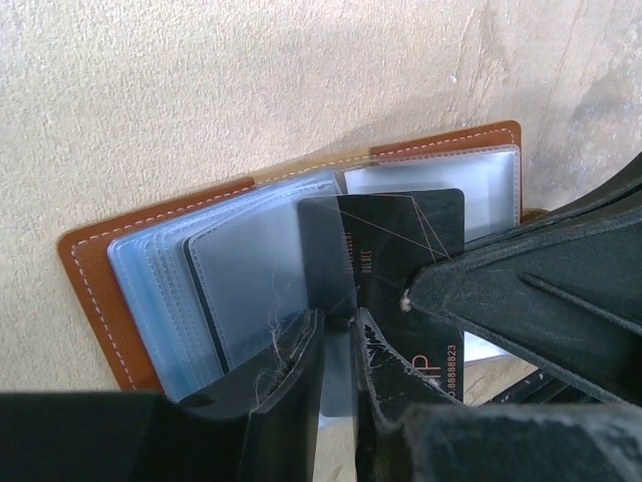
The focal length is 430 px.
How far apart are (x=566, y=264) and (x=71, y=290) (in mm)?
146

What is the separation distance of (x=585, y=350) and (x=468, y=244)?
0.050 meters

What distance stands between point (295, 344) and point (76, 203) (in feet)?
0.233

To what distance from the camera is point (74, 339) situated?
129mm

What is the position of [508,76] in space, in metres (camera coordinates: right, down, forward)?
(0.086, -0.075, 0.191)

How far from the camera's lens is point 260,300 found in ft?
0.476

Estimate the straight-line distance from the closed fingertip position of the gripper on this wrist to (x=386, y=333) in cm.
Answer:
1.9

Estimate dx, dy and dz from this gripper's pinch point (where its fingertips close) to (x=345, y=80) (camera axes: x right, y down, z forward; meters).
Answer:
(0.004, -0.083, 0.004)

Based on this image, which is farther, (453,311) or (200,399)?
(453,311)

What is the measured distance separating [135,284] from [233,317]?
3.1 cm

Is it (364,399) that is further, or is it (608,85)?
(608,85)

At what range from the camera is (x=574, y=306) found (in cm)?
12.8

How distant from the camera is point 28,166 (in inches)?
4.52

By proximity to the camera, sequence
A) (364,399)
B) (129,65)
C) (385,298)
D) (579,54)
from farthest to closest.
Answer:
(579,54) > (385,298) > (129,65) > (364,399)

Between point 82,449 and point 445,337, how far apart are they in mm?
131

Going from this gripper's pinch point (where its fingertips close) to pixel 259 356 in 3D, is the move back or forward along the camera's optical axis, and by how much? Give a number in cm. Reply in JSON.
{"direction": "back", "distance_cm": 5.0}

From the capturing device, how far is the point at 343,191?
143 millimetres

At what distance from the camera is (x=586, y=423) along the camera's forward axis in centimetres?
3.0

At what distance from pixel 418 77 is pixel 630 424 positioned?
159 mm

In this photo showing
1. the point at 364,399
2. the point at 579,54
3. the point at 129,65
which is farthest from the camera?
the point at 579,54

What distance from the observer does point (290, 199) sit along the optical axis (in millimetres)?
143

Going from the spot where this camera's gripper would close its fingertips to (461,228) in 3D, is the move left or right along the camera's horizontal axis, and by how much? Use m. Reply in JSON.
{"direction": "right", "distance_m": 0.041}

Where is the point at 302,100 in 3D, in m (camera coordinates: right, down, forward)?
(-0.006, -0.047, 0.146)

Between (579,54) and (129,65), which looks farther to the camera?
(579,54)

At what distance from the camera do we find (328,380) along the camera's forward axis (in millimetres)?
154

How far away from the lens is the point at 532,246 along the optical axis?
12.8 centimetres

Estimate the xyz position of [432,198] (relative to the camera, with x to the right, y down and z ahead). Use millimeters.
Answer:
(37, -14, 138)
